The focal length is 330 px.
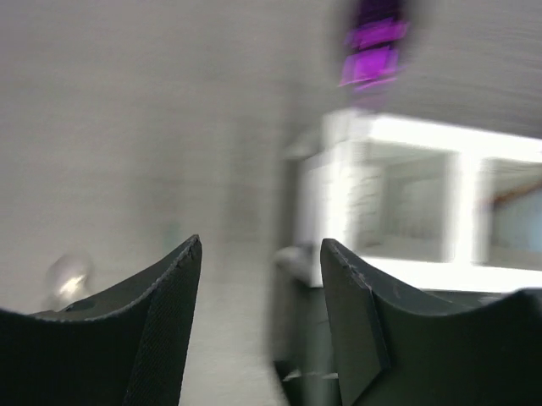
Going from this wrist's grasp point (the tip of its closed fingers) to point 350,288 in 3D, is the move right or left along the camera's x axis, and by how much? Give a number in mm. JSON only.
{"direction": "right", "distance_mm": 27}

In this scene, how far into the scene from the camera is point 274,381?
31.9cm

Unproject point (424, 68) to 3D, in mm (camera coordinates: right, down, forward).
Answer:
(166, -148, 357)

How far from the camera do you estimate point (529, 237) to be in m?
0.256

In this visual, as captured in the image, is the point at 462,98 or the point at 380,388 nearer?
the point at 380,388

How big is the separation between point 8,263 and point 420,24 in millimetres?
467

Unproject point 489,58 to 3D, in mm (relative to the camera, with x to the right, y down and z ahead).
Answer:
(246, -165, 371)

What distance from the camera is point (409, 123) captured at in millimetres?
210

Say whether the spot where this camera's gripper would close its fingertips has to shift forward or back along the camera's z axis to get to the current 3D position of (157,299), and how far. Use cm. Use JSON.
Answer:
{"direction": "back", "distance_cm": 6.2}

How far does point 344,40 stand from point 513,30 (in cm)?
20.7

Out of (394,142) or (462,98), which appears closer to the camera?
(394,142)

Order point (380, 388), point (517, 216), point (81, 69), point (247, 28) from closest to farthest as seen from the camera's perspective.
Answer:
point (380, 388), point (517, 216), point (81, 69), point (247, 28)

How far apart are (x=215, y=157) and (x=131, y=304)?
24.9 centimetres

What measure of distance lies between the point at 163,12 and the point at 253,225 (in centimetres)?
22.1

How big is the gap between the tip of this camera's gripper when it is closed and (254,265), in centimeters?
17.5

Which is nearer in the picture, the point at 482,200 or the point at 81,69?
the point at 482,200

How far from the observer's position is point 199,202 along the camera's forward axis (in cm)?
31.3

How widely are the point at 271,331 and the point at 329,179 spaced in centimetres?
18.5

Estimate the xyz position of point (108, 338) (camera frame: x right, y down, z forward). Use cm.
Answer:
(-3.0, 2.4, 6.0)

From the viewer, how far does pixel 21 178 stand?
0.288 meters

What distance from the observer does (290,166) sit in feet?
1.079

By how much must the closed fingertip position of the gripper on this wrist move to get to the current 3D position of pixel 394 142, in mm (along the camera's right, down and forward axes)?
(81, -58, 62)

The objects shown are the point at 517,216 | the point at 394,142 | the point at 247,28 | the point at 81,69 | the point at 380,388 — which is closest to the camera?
the point at 380,388

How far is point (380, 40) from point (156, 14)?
242 mm

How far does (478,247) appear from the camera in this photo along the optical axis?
21.5 centimetres

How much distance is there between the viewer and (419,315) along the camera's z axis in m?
0.061

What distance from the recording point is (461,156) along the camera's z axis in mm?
215
